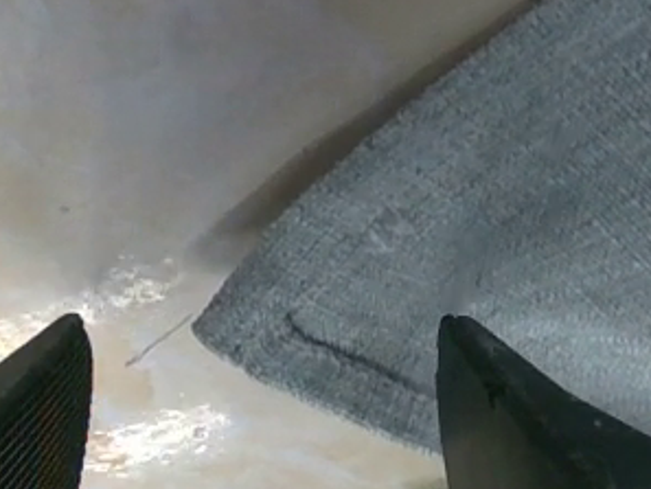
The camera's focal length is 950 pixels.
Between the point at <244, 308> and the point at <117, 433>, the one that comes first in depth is the point at <244, 308>.
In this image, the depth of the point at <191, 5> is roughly 11.1 cm.
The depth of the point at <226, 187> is 13.4 cm.
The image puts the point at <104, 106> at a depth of 12.2 cm.
